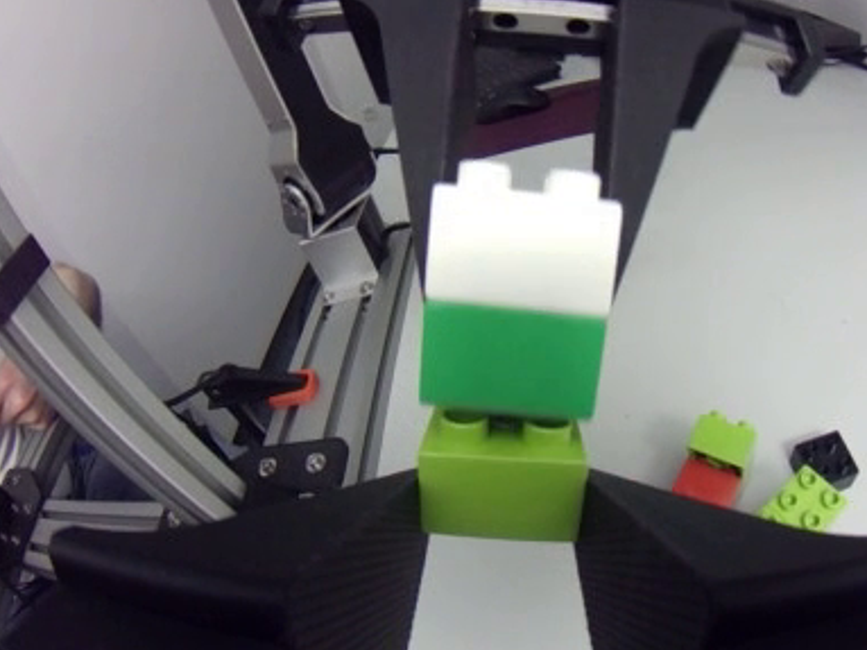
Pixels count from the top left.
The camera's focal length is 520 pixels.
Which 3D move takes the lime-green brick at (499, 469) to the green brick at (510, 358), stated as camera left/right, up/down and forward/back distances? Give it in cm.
0.2 right, 2.3 up, 1.4 back
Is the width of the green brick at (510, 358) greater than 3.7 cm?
no
